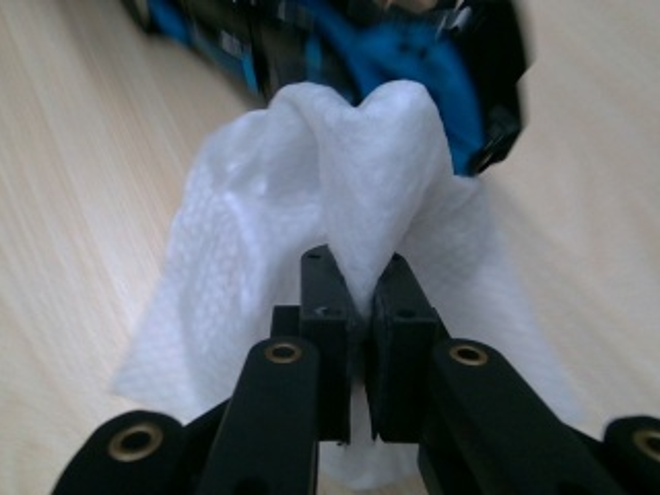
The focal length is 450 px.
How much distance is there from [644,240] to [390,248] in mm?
97

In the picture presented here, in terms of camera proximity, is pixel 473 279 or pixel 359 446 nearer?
pixel 359 446

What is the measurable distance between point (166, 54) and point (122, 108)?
29mm

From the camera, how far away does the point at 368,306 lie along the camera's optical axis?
0.288 feet

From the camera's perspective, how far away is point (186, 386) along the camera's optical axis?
0.100 m

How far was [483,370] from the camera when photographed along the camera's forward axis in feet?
0.214

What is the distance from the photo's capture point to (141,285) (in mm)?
132

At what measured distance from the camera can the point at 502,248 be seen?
0.444ft

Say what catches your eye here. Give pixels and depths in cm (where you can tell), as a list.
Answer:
- wipe [353, 163]: 8.6 cm
- car [364, 42]

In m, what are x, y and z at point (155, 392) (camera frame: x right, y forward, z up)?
(-0.040, 0.102, -0.034)

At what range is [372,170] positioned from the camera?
84mm

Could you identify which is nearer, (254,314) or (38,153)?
(254,314)

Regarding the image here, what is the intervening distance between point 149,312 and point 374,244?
2.96 inches

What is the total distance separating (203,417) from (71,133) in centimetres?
13.6

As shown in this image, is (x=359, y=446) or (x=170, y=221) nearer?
(x=359, y=446)

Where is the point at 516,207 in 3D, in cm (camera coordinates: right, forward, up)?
(5.8, 14.4, 1.3)

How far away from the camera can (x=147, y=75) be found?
167 millimetres

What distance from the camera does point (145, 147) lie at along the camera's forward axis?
0.153 meters
